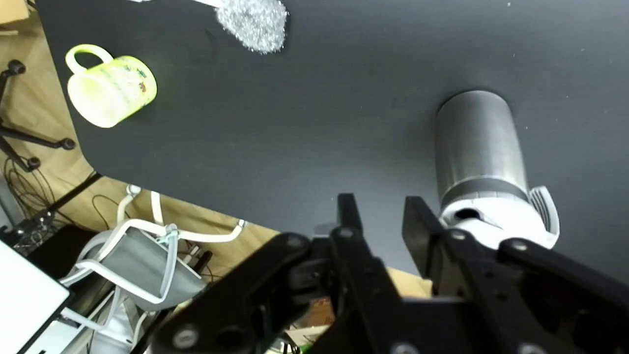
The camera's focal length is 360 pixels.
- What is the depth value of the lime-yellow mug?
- Around 56.1 centimeters.
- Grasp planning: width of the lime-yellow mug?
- Around 12.1 centimeters.
